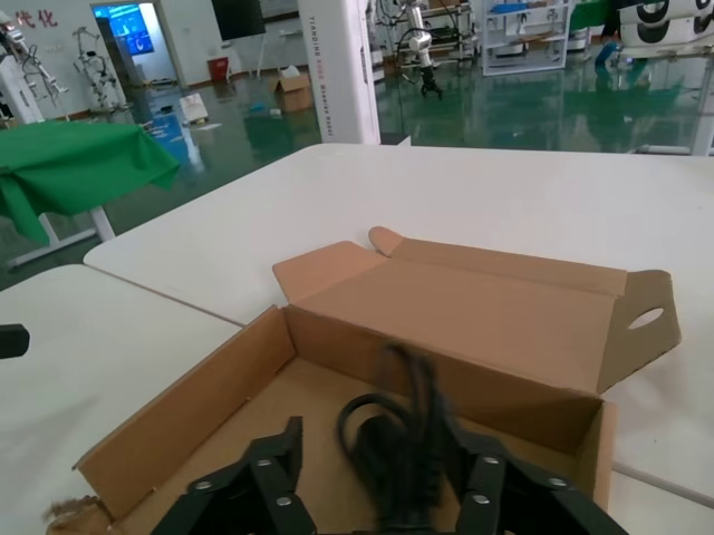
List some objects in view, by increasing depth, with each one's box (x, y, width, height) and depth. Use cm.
open cardboard box: [56, 227, 623, 308], 29.2 cm
green cloth: [0, 120, 180, 124], 155.1 cm
brown cardboard box: [272, 74, 40, 39], 451.7 cm
white metal shelf: [393, 2, 82, 62], 514.9 cm
blue screen: [94, 4, 60, 51], 538.0 cm
red bin: [208, 57, 21, 24], 595.4 cm

